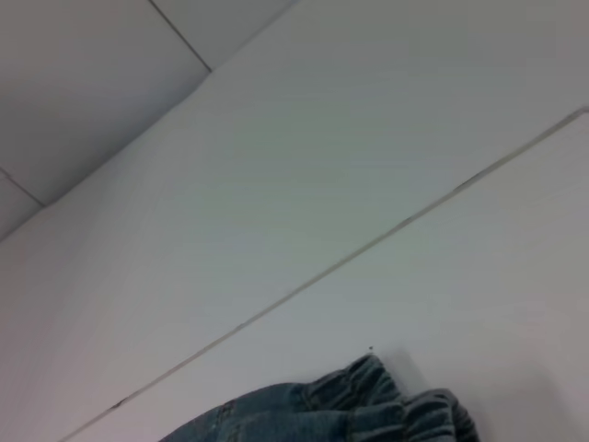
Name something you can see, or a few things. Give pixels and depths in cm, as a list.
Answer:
- ruffled elastic waist [386, 405]: 25.3 cm

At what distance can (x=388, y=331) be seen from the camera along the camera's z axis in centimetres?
30.9

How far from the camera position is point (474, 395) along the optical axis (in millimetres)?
253

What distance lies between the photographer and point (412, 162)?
402mm

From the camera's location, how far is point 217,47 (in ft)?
2.818

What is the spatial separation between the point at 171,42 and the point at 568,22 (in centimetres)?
60.2

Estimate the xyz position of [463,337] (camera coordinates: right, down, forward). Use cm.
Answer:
(8.1, 5.6, 27.7)

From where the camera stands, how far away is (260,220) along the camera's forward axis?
0.482 meters

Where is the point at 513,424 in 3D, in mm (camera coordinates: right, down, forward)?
(89, 83, 234)

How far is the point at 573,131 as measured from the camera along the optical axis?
0.326 metres

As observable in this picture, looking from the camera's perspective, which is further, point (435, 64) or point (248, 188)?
point (248, 188)

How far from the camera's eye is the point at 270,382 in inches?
13.36

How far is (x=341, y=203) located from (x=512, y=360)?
0.648 ft

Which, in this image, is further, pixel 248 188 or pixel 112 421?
pixel 248 188

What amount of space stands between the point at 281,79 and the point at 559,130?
413 mm

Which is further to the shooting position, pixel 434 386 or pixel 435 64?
pixel 435 64

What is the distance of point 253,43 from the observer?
2.799 feet

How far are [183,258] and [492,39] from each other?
328 mm
